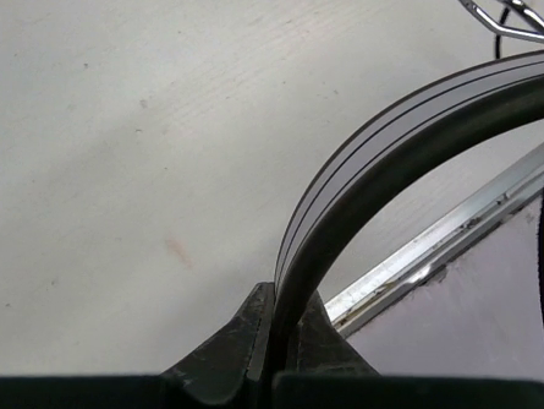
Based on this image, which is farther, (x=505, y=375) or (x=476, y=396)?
(x=505, y=375)

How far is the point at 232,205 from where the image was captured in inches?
14.56

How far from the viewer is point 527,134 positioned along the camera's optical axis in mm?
409

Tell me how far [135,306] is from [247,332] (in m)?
0.28

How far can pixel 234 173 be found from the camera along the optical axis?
369mm

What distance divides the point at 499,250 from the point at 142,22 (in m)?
0.34

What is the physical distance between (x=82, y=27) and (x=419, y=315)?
0.34 metres

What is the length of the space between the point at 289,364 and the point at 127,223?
294 mm

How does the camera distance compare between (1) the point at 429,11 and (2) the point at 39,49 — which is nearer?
(2) the point at 39,49

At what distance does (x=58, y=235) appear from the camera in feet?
1.15

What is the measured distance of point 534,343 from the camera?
0.42 meters

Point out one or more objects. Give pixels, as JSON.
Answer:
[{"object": "band", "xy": [413, 140]}]

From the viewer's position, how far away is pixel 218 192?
0.37 m

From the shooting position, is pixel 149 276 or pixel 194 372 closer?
pixel 194 372

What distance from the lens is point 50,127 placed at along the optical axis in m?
0.35

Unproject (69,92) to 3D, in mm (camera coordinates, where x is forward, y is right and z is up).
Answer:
(349, -140, 77)

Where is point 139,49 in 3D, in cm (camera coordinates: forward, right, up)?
(35.6, -9.3, 10.9)

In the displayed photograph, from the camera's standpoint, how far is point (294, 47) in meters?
0.37
